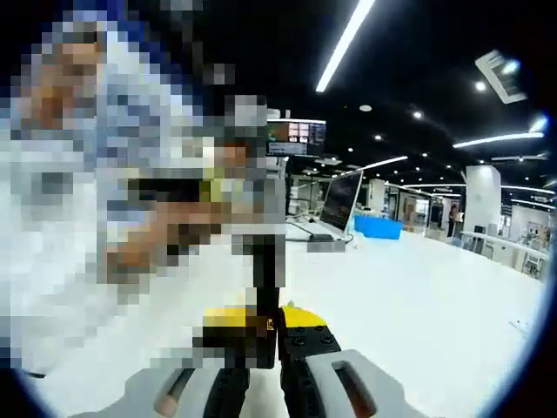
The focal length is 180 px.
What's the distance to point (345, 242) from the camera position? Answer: 599 mm
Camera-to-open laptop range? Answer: 670 mm
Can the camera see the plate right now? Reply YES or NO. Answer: NO
